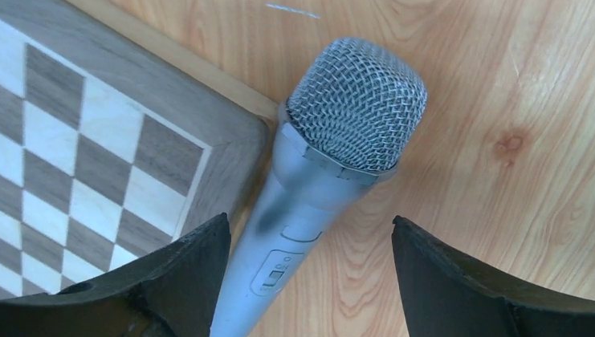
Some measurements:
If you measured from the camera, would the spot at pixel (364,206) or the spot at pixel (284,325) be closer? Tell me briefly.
The spot at pixel (364,206) is closer.
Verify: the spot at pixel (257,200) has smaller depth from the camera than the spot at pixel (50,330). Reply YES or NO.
NO
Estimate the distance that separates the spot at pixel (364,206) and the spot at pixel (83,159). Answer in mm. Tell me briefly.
That's roughly 143 millimeters.
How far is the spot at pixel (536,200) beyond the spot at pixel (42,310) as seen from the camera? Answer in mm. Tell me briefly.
98 millimeters more distance.
